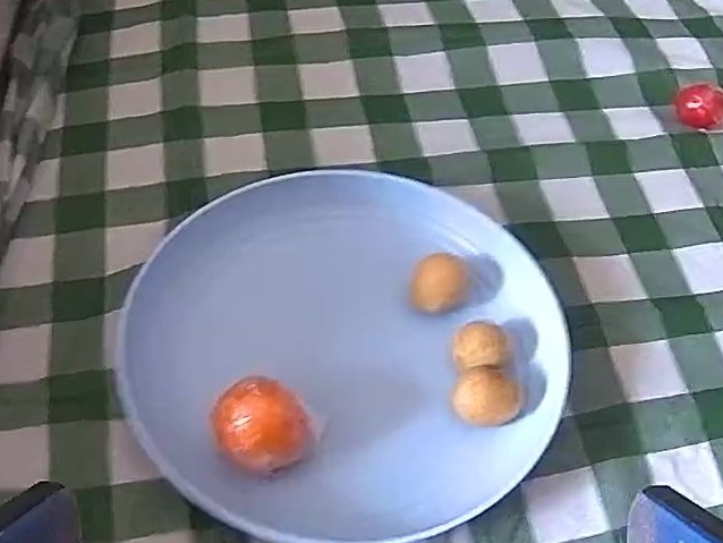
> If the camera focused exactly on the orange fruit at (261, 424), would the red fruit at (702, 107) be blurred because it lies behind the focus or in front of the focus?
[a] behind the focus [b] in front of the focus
[a]
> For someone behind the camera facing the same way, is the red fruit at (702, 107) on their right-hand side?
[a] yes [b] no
[a]
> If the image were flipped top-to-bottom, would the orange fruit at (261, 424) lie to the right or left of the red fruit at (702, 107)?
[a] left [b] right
[a]
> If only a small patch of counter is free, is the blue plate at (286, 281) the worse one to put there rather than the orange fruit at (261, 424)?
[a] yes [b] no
[a]
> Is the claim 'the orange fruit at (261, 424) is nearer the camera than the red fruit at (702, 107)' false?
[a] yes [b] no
[b]
